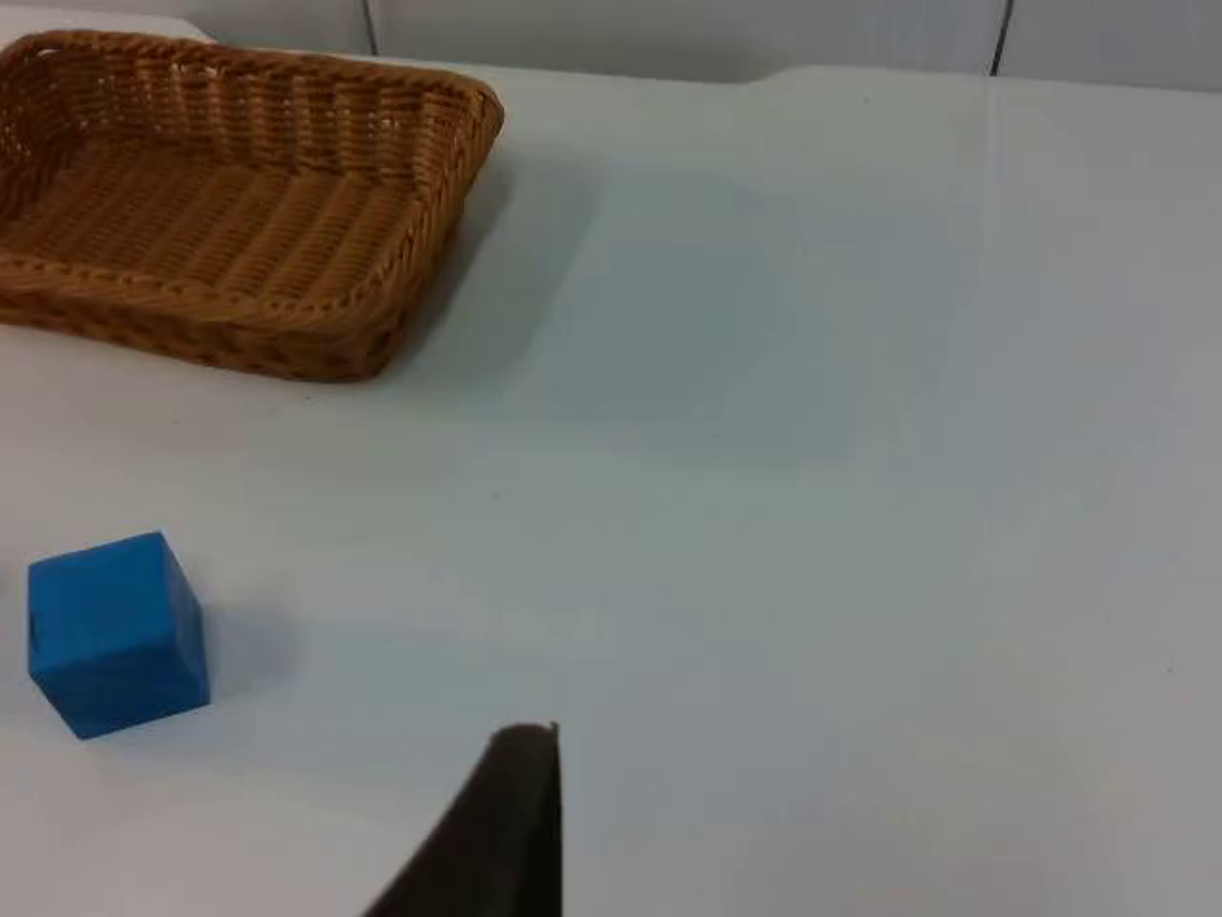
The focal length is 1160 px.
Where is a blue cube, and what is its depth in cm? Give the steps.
Position in the image: (117, 619)
Edge pixels: (92, 549), (135, 722)
Size in the image = sqrt((135 - 92)**2 + (722 - 549)**2) = 178 px
Actual size ~ 6.6 cm
Depth = focal length * actual size / size in the image = 1160 * 6.6 / 178 = 43.0 cm
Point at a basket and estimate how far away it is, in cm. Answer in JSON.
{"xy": [214, 205], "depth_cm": 63.5}
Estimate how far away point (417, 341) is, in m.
0.575
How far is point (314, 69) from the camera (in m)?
0.620
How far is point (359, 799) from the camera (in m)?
0.418
